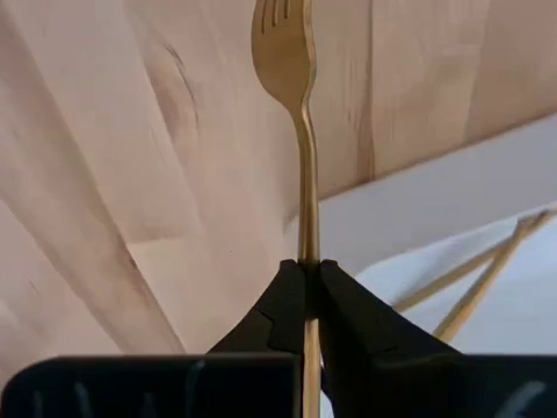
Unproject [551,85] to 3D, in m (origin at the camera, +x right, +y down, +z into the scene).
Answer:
(0.124, -0.056, 0.170)

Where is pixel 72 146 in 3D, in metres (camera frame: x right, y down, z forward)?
(-0.094, -0.028, 0.172)

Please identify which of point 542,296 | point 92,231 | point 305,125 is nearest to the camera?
point 305,125

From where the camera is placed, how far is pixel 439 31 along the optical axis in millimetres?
152

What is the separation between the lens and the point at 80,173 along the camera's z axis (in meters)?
0.18

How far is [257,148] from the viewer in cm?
17.9

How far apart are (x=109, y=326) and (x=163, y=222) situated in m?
0.11

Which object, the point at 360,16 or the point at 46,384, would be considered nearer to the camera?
the point at 46,384

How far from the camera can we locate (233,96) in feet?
0.53

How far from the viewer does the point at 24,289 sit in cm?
22.8

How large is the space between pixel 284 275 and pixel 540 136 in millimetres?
150

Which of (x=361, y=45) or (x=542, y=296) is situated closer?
(x=361, y=45)

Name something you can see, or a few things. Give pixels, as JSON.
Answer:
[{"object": "white tray", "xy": [510, 220]}]

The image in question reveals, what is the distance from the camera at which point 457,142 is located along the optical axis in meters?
0.18

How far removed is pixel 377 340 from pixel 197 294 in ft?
0.64

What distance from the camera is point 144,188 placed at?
0.19 meters

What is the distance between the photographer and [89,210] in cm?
19.5

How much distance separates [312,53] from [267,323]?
6.8cm
